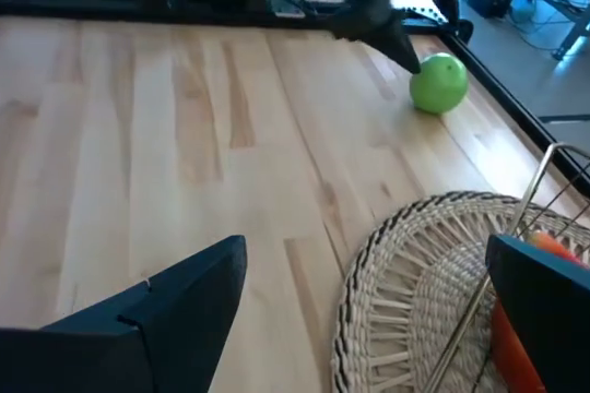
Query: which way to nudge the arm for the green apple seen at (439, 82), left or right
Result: right
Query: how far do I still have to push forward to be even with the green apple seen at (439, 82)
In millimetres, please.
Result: about 407 mm
